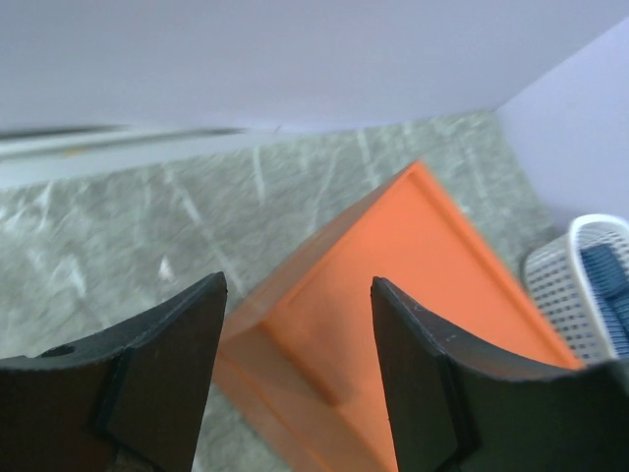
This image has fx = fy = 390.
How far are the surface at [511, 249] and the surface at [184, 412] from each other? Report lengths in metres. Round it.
0.55 m
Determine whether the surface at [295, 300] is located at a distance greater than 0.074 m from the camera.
Yes
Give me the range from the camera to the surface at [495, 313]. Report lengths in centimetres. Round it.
25 cm
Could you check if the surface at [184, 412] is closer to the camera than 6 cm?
No
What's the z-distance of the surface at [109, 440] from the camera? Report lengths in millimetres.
67 mm
